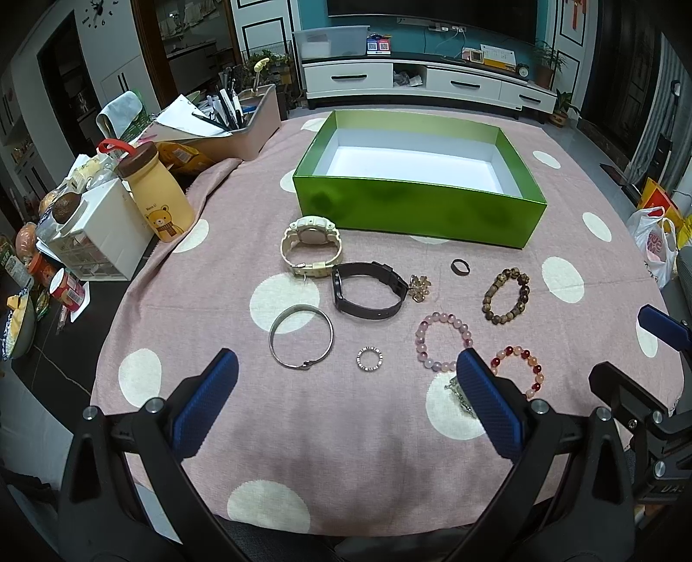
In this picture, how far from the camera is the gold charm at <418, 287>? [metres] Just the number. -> 0.245
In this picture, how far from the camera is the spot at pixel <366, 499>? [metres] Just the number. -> 0.150
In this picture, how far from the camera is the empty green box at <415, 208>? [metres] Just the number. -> 0.266
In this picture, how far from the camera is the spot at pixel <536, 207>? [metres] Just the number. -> 0.223
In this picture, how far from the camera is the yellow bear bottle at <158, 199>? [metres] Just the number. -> 0.279
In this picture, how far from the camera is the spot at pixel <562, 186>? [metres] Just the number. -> 0.355
